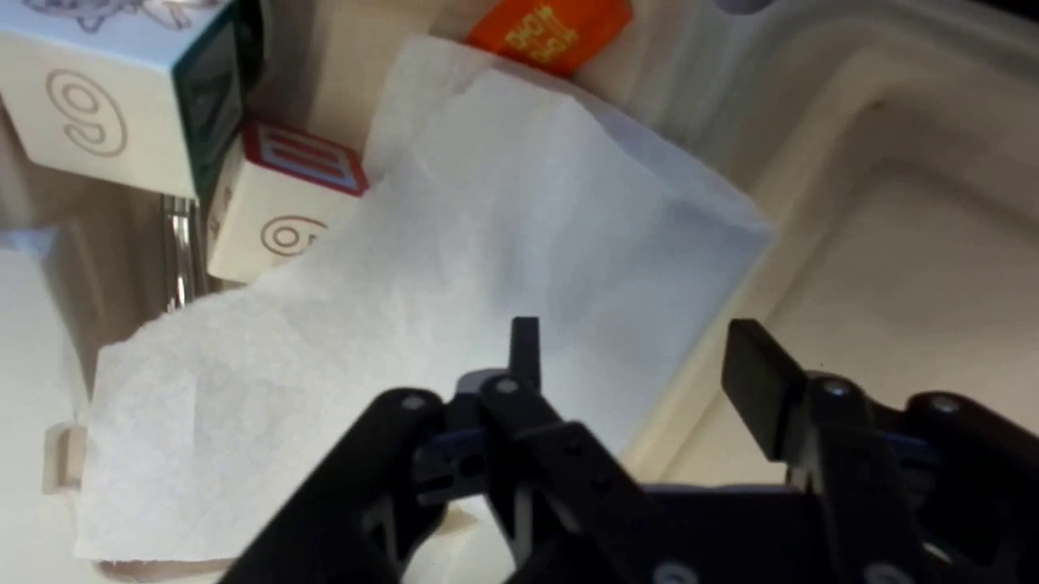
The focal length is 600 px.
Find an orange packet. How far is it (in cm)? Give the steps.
Pixel: (552, 36)
Edge pixels: (466, 39), (614, 39)
Apparent size = 614 - 466 = 148 px
Physical size ≈ 3.7 cm
Distance from the camera = focal length * physical size / apparent size = 600 * 3.7 / 148 = 15.0 cm
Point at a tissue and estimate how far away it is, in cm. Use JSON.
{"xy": [488, 211], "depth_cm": 15.8}
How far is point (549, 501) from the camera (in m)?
0.089
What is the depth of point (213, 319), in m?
0.145
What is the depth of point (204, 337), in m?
0.147
